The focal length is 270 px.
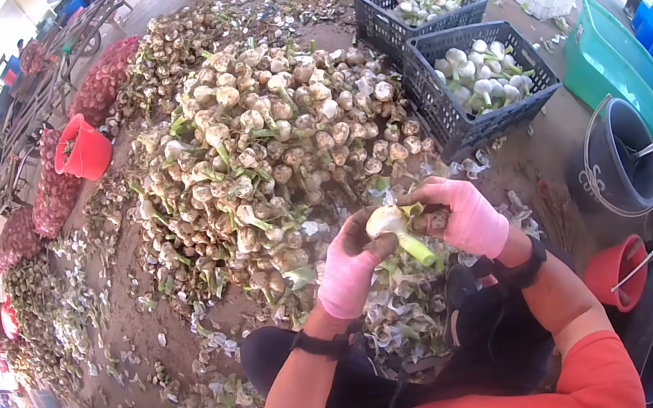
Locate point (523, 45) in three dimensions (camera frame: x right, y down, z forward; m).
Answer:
(0.630, -0.486, 0.548)

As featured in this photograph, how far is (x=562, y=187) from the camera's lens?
0.616 m

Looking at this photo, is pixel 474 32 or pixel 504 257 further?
pixel 474 32

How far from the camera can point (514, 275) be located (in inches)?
10.18

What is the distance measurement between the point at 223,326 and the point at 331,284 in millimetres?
604

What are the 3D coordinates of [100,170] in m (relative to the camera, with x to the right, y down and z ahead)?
(-1.061, -0.127, 0.898)

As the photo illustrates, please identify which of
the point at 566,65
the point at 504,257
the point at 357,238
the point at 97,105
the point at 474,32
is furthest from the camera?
the point at 97,105

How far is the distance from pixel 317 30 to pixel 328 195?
70.9 centimetres

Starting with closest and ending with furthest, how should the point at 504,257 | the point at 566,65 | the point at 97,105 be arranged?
the point at 504,257, the point at 566,65, the point at 97,105

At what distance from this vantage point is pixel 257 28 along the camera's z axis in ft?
3.119

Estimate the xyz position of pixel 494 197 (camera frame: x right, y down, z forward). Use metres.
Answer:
(0.516, -0.009, 0.700)

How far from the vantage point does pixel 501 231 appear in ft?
0.808

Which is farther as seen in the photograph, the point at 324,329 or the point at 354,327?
the point at 354,327

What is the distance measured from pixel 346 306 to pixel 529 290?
0.771 feet

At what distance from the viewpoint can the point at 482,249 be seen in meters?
0.255

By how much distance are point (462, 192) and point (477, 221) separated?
3.7 centimetres

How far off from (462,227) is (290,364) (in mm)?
262

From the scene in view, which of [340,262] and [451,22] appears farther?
[451,22]

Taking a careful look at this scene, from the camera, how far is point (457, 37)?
59.9 cm

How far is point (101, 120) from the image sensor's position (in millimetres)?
1023

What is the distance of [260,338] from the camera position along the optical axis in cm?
35.5

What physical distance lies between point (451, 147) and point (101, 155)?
1.403 meters

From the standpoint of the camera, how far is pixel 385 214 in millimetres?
305
